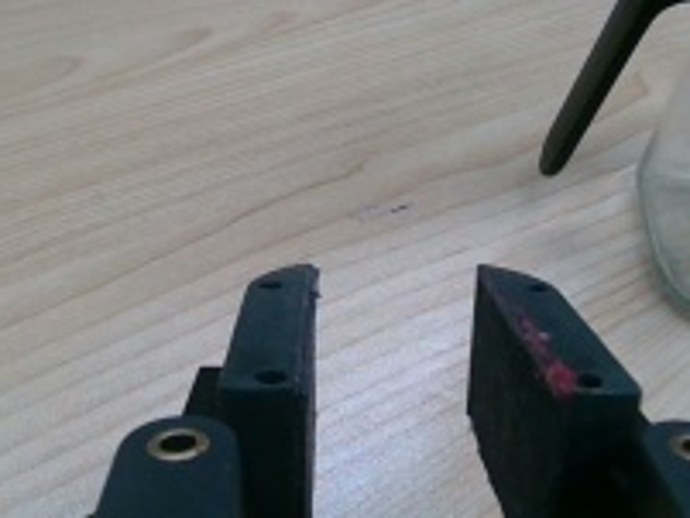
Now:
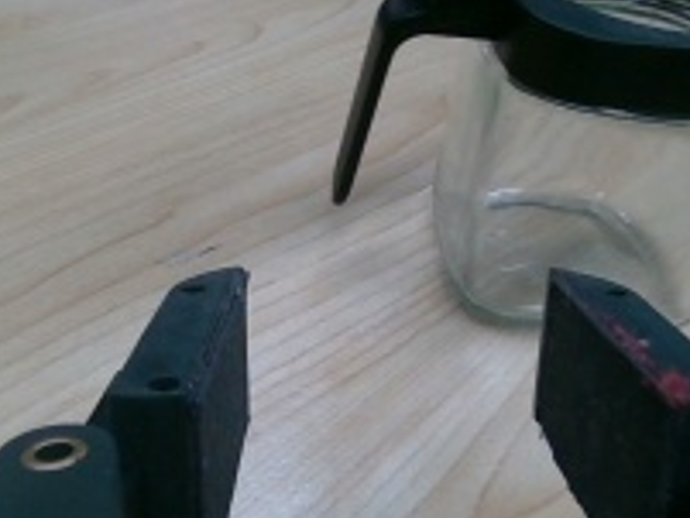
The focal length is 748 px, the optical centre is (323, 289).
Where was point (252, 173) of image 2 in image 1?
[441, 133]
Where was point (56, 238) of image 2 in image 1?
[248, 178]
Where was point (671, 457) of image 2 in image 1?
on the gripper
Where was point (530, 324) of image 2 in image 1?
out of view
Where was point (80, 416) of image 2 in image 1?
hidden
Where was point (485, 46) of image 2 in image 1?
out of view
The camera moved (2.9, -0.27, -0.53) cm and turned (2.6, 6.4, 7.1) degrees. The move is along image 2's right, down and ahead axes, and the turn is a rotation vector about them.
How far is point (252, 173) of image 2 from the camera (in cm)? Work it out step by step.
Match in image 1: (441, 133)
Lens distortion: small
Corrected for the turn = (441, 133) rotated by (-2.6, -6.4, -7.1) degrees = (338, 161)
Disparity in x = 338 - 252 = 86 px
Pixels from centre = 338 - 323 = 15 px
Depth = (focal length * move right - pixels from centre * move ahead) / disparity = (748 * 2.9 - 15 * (-0.53)) / 86 = (2169.2 - (-7.95)) / 86 = 2177.15 / 86 = 25.3 cm
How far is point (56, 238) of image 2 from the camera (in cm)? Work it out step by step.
Match in image 1: (248, 178)
Lens distortion: small
Corrected for the turn = (248, 178) rotated by (-2.6, -6.4, -7.1) degrees = (152, 226)
Disparity in x = 152 - 56 = 96 px
Pixels from centre = 152 - 323 = -171 px
Depth = (focal length * move right - pixels from centre * move ahead) / disparity = (748 * 2.9 - (-171) * (-0.53)) / 96 = (2169.2 - 90.63) / 96 = 2078.57 / 96 = 21.7 cm
